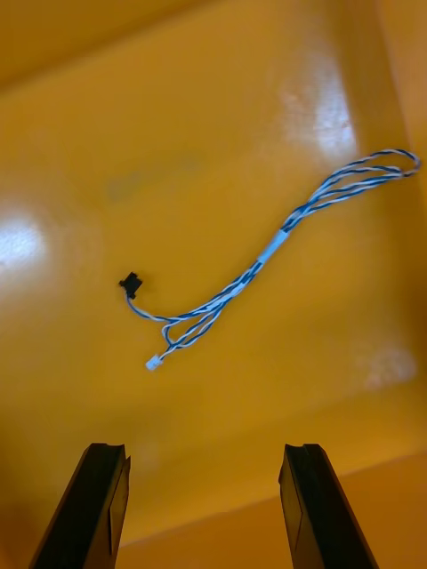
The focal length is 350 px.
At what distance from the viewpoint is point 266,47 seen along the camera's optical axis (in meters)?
0.17

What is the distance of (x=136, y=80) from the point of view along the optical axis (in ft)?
0.56

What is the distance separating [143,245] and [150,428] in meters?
0.11

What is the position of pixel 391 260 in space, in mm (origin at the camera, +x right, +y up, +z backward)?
(98, 12, -185)

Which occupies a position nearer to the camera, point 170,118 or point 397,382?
point 170,118

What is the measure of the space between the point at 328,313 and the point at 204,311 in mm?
68

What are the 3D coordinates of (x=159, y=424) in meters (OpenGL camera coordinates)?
(-0.027, -0.082, -0.205)

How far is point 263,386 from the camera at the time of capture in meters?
0.20

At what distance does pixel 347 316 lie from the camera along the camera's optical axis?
0.19 meters

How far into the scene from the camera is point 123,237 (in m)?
0.18

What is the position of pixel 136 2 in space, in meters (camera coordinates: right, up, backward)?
(-0.031, 0.128, -0.157)

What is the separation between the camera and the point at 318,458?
3.67 inches

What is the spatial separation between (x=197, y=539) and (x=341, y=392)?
124 mm

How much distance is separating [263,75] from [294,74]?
0.048 feet

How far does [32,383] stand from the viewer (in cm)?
20.2

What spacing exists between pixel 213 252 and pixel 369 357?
10.5 centimetres

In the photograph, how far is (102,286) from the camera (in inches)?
7.46

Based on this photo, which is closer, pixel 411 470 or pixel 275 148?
pixel 275 148

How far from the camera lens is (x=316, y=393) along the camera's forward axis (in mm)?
200
